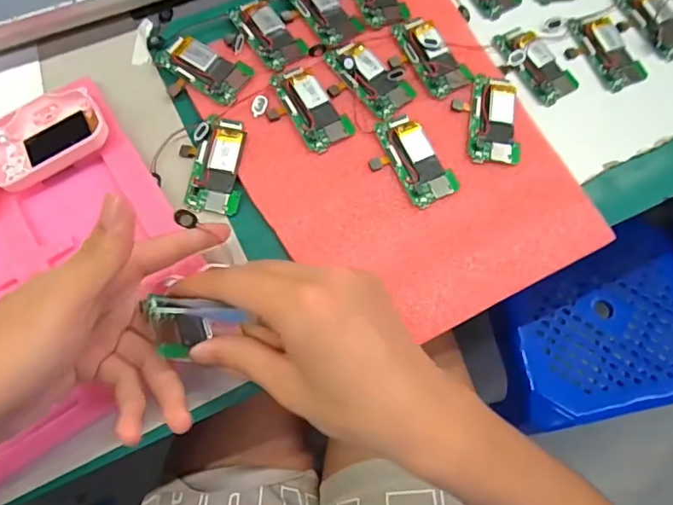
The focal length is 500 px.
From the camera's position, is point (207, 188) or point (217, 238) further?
point (207, 188)

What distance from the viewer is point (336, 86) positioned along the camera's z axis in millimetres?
384

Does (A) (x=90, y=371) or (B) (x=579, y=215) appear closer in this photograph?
(A) (x=90, y=371)

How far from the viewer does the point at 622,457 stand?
1.027m

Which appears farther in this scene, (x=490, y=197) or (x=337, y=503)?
(x=337, y=503)

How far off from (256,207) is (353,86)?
12.1 cm

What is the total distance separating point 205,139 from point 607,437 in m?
1.051

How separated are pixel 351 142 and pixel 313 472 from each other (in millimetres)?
359

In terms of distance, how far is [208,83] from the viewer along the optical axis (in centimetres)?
38.0

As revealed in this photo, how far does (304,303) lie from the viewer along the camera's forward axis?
0.231 meters

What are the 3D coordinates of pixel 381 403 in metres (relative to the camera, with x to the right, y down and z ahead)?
(0.022, 0.073, 0.240)

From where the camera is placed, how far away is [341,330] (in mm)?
231

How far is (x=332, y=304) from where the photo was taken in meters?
0.233

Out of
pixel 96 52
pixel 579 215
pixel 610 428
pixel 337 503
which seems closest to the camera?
pixel 579 215

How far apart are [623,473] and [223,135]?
1.095 metres

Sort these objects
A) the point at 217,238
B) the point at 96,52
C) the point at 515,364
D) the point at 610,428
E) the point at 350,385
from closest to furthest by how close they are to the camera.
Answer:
the point at 350,385, the point at 217,238, the point at 96,52, the point at 515,364, the point at 610,428

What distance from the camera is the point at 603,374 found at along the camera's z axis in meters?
0.631

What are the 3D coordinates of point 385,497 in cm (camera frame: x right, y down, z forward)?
(4.5, 22.4, 45.6)

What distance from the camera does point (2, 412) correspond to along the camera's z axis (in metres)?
0.215

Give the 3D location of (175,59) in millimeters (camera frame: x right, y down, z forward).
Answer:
(-125, -149, 384)

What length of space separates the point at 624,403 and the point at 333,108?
0.522 m

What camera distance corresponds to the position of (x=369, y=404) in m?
0.240

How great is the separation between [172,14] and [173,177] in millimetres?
151
